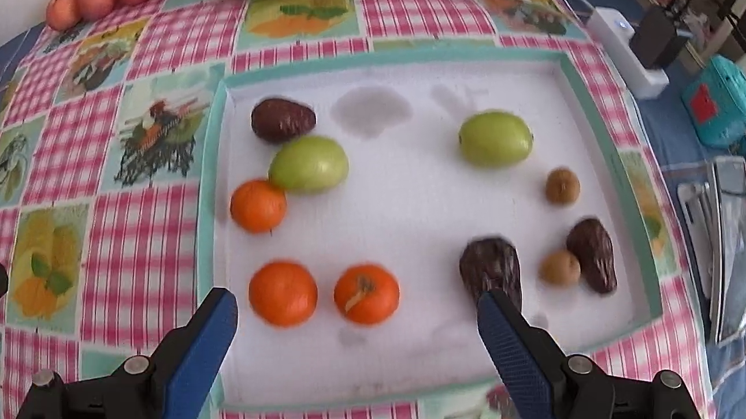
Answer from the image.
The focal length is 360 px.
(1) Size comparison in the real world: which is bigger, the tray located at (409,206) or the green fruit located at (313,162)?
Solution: the tray
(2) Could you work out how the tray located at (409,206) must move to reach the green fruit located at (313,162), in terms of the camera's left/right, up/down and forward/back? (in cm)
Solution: 6.1 centimetres left, then 2.7 centimetres up, then 2.4 centimetres back
